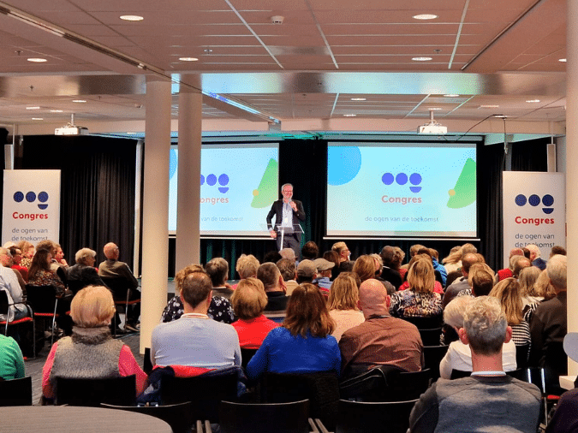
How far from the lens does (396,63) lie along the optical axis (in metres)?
8.44

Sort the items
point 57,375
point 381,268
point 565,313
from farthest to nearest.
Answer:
point 381,268 → point 565,313 → point 57,375

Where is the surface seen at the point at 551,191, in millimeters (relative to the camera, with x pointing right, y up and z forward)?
(4527, 437, 12962)

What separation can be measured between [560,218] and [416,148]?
4291 mm

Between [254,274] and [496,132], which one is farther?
[496,132]

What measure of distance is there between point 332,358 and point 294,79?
563 cm

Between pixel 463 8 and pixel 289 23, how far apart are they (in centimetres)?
154

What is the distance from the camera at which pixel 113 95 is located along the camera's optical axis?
1169 cm

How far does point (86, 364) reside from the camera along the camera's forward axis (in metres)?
4.01

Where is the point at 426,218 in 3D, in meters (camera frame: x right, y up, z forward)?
(3.01, -0.05, 16.44)

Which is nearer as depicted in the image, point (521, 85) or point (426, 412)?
point (426, 412)

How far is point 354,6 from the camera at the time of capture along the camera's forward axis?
6037 millimetres

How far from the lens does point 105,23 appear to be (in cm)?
685

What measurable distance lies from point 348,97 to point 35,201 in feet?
21.2

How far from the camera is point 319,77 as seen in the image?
9204 mm

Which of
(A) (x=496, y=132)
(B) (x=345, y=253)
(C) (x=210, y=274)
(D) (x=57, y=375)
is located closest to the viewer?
(D) (x=57, y=375)

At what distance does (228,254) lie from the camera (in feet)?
59.9

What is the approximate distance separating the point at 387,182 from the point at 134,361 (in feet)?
42.4

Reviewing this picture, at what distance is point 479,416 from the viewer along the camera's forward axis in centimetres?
265

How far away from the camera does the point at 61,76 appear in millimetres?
9431

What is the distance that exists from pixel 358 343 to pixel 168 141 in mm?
5909

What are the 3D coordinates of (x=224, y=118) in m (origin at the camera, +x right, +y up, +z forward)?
(-1.29, 1.97, 15.31)

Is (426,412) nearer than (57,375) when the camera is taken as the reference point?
Yes
